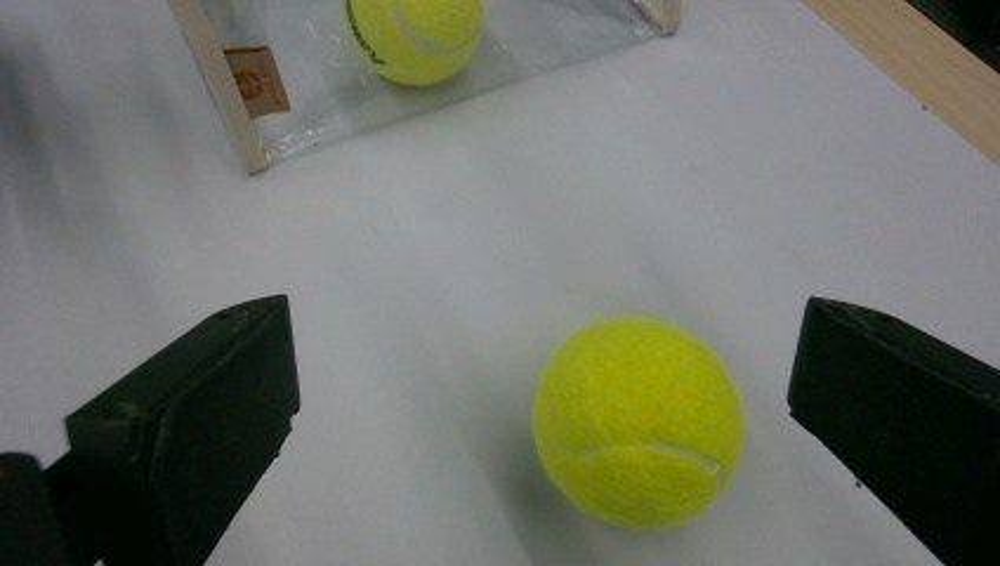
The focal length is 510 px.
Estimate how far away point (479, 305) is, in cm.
22.3
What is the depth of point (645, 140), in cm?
26.6
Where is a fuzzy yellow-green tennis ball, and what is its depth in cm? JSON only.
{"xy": [637, 420], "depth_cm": 14.2}
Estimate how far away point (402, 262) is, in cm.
23.0
